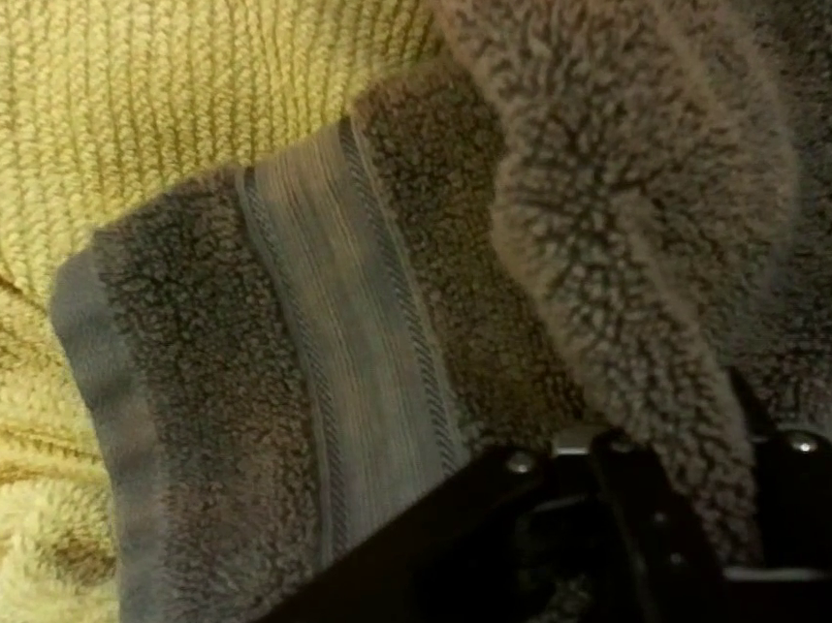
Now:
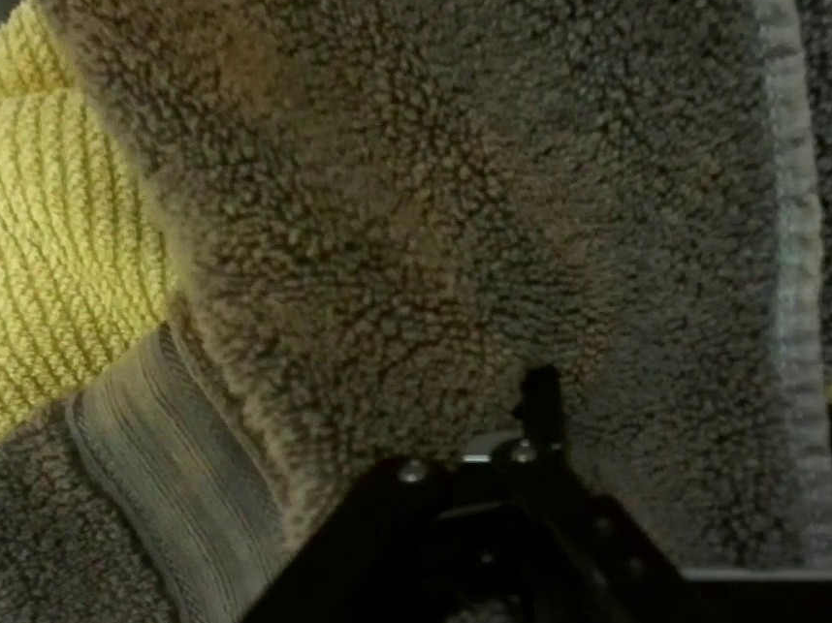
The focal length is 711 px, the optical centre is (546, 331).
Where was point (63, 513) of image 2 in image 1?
[222, 270]
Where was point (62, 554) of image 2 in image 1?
[214, 306]
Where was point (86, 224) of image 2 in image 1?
[296, 6]
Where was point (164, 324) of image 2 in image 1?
[343, 119]
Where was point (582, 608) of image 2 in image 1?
on the gripper
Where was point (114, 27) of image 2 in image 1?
out of view
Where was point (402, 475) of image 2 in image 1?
on the gripper
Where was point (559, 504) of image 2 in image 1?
on the gripper
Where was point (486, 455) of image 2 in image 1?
on the gripper
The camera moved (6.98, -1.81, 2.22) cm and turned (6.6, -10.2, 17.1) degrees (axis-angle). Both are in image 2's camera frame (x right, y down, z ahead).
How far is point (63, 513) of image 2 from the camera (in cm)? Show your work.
In image 1: (222, 270)
Lens distortion: small
Corrected for the turn = (222, 270) rotated by (-6.6, 10.2, -17.1) degrees = (371, 426)
Disparity in x = 371 - 63 = 308 px
Pixels from centre = 371 - 546 = -175 px
Depth = (focal length * move right - pixels from centre * move ahead) / disparity = (711 * 6.98 - (-175) * 2.22) / 308 = (4962.78 - (-388.5)) / 308 = 5351.28 / 308 = 17.4 cm
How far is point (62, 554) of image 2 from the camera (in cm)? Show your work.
In image 1: (214, 306)
Lens distortion: small
Corrected for the turn = (214, 306) rotated by (-6.6, 10.2, -17.1) degrees = (372, 462)
Disparity in x = 372 - 62 = 310 px
Pixels from centre = 372 - 546 = -174 px
Depth = (focal length * move right - pixels from centre * move ahead) / disparity = (711 * 6.98 - (-174) * 2.22) / 310 = (4962.78 - (-386.28)) / 310 = 5349.06 / 310 = 17.3 cm
